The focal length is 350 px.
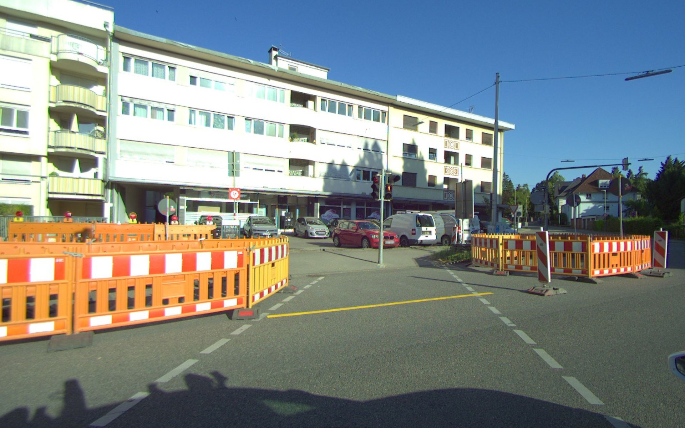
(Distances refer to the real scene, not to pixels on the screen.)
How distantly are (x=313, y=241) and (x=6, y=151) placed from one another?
18.9m

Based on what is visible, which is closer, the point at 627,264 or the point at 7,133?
the point at 627,264

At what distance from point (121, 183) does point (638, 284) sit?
2875 centimetres

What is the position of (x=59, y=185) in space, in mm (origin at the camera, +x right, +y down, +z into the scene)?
(-16932, -1774, 20830)

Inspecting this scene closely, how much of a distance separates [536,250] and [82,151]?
979 inches

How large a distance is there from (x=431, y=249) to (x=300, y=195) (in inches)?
670

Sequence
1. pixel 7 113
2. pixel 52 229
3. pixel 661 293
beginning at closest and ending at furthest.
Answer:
pixel 661 293 → pixel 52 229 → pixel 7 113

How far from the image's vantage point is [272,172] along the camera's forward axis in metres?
28.3

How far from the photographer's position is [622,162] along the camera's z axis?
26.2m

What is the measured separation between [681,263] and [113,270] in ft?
55.2

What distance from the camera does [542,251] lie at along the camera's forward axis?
746 centimetres

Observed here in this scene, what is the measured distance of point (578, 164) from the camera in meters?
25.3

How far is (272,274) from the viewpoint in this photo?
688 cm

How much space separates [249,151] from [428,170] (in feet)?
61.9

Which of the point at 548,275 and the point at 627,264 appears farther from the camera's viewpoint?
the point at 627,264

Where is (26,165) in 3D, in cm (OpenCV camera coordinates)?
(-1932, -299, 2132)

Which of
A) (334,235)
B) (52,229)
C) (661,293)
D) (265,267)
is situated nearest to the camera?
(265,267)

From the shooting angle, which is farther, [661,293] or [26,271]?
[661,293]

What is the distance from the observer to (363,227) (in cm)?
1695

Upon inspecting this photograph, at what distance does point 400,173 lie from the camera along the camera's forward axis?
116ft

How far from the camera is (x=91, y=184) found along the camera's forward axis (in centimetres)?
2160

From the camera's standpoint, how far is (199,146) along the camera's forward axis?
25.6 metres

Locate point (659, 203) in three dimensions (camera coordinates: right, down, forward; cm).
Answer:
(5872, -228, 6556)
